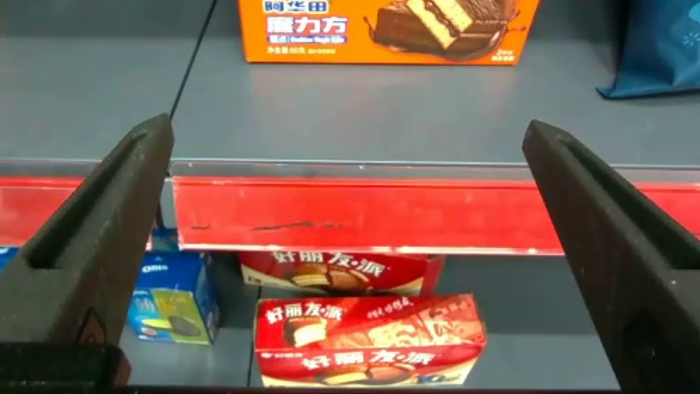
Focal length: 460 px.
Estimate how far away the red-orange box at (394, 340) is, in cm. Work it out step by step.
Physical span ≈ 23.6 cm
Edges: (255, 344), (485, 338)
Apparent span = √((485 - 255)² + (344 - 338)²) = 230 px
Distance from the camera = focal length × physical span / apparent span = 460 × 23.6 / 230 = 47.2 cm
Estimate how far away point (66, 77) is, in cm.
29.3
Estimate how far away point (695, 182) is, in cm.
22.6
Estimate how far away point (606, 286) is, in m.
0.088
